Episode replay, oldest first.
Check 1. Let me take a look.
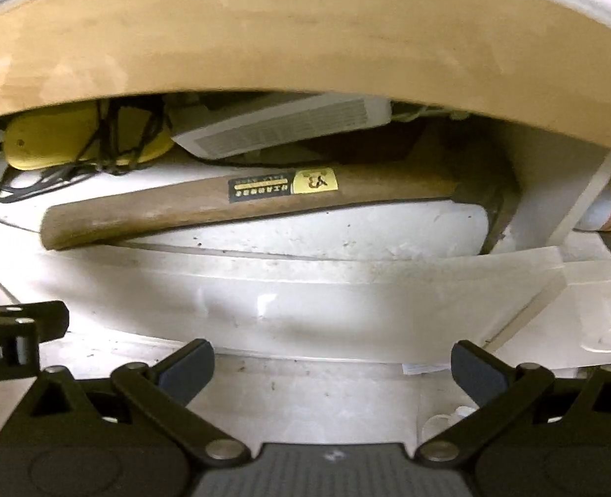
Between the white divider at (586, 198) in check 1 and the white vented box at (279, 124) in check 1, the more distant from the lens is the white vented box.
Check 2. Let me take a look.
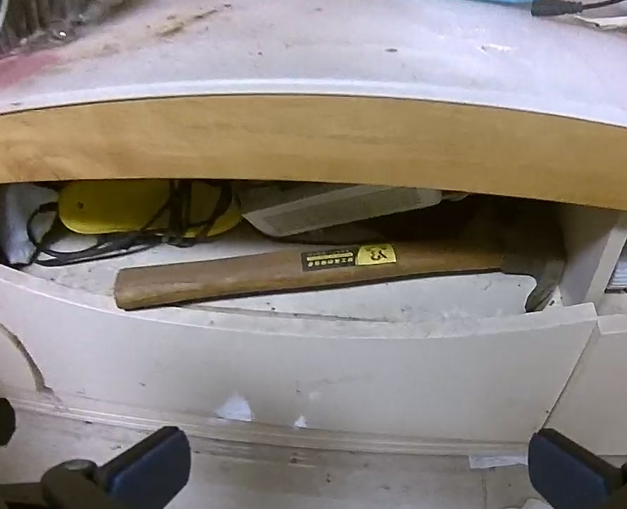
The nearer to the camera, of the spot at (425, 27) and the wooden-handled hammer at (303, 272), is the spot at (425, 27).
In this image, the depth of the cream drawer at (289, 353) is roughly 349 mm.
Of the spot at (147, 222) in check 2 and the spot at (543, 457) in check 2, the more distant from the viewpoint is the spot at (147, 222) in check 2.
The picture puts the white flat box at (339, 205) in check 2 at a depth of 372 mm.
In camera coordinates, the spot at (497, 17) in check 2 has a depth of 327 mm.
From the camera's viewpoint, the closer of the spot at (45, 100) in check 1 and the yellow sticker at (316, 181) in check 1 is the spot at (45, 100) in check 1.
